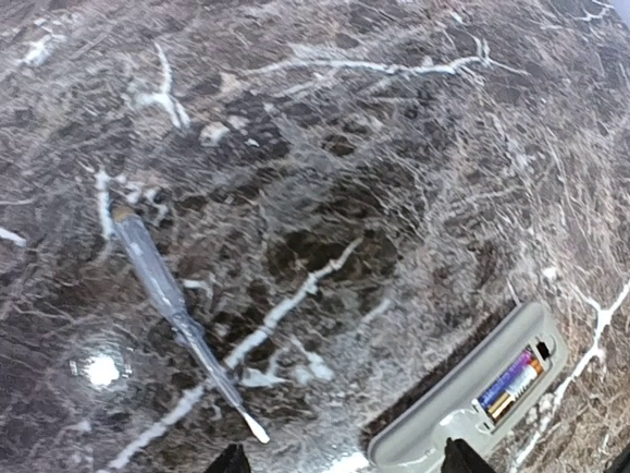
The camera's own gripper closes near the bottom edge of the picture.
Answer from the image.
- Quick sanity check: is the purple battery closer than 32 cm to the end effector tips? Answer yes or no.
- yes
